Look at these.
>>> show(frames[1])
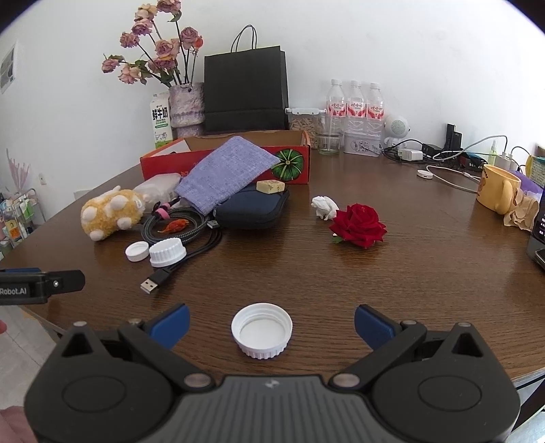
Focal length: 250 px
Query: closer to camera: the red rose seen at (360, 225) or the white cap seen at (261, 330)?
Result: The white cap.
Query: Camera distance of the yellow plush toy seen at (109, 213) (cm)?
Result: Around 29.1cm.
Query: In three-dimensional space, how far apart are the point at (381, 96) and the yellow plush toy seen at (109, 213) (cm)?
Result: Around 81.0cm.
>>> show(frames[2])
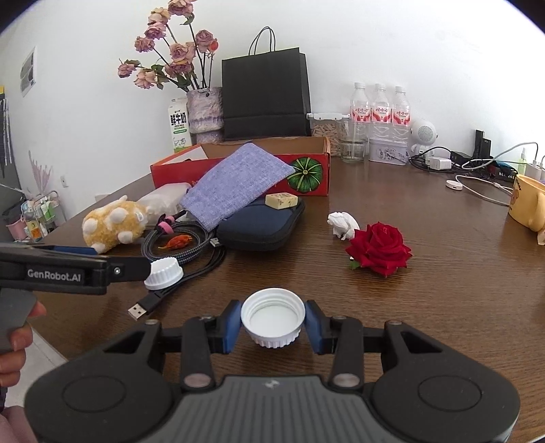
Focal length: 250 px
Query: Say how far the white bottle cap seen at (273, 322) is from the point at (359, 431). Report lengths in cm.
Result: Around 10.4cm.
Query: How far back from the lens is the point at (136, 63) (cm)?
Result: Around 60.5cm.
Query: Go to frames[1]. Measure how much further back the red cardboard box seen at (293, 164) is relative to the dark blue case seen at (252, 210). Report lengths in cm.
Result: Around 15.4cm.
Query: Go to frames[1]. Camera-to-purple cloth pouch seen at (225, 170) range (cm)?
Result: Around 35.5cm.
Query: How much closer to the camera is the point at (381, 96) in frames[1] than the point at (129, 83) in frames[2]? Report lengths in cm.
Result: 16.6cm.
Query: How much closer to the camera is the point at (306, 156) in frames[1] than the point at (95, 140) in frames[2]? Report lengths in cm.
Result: 61.0cm.
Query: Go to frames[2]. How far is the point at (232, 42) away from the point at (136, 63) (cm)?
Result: Around 34.3cm.
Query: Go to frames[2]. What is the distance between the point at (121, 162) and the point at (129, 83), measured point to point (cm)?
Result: Around 40.0cm.
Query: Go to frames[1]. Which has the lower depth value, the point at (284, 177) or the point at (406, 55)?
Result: The point at (284, 177).
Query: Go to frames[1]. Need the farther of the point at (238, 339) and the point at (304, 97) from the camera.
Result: The point at (304, 97).
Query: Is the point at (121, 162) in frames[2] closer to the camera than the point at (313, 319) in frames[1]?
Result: No.
